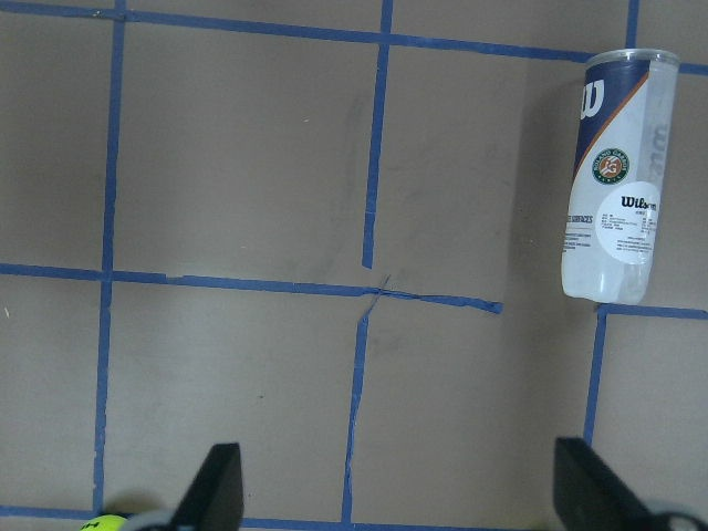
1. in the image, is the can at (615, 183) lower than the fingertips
no
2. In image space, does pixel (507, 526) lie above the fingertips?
no
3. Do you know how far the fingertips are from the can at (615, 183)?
roughly 366 millimetres
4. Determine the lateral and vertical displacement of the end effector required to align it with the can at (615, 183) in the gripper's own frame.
right 204 millimetres, up 100 millimetres
